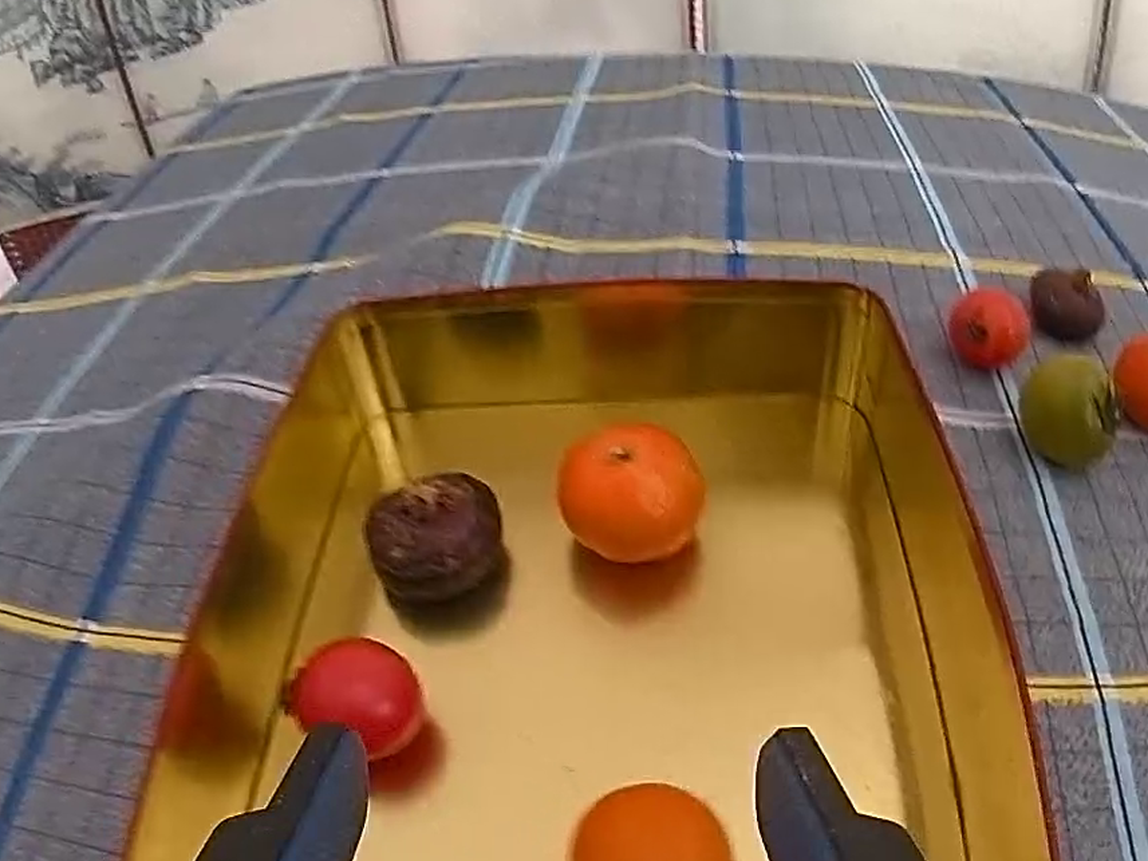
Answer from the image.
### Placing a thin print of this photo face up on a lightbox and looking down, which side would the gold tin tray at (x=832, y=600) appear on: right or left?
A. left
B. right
B

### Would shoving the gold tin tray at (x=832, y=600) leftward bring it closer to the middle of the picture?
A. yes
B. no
A

